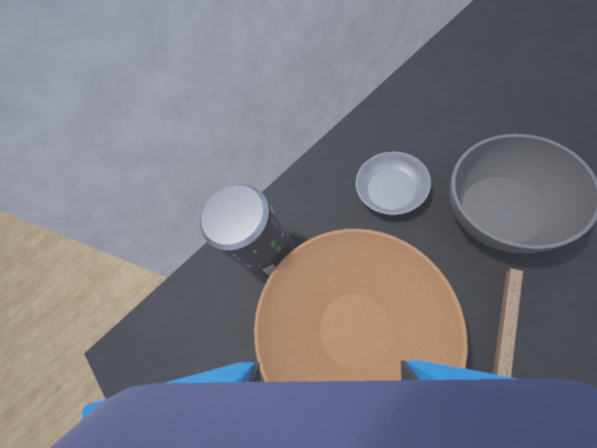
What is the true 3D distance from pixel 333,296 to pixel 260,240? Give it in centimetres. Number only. 11.9
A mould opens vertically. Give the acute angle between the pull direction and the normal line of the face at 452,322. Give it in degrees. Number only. 57
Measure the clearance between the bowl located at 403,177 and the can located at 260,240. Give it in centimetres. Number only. 9.5
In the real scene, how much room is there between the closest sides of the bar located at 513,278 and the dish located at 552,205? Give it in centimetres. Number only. 1.7
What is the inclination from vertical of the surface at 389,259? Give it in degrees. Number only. 43
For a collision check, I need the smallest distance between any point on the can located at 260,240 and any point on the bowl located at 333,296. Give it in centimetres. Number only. 0.7
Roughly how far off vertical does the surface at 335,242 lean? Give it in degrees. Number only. 35
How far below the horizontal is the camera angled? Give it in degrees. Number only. 64
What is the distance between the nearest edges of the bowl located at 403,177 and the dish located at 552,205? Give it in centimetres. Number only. 2.1
